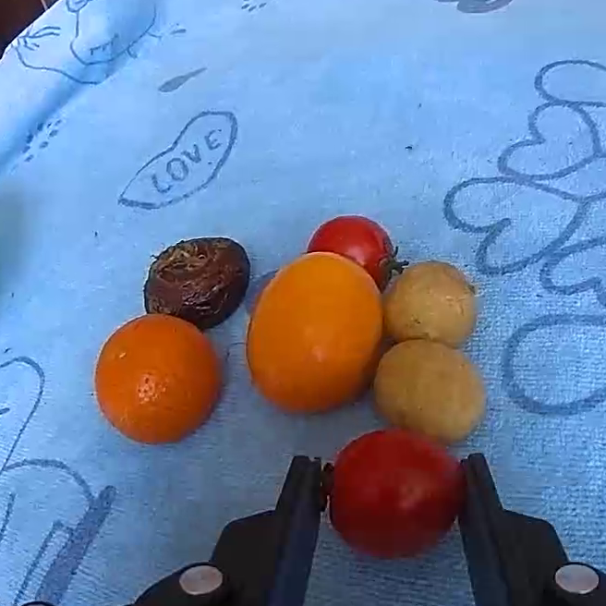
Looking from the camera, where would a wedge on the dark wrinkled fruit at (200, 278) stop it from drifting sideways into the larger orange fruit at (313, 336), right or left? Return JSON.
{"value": "right"}

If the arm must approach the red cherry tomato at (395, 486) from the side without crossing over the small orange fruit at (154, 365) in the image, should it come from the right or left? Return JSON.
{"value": "right"}

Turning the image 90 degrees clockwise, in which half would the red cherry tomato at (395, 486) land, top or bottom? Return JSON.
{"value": "bottom"}

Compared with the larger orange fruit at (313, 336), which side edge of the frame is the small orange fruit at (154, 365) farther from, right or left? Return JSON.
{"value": "right"}

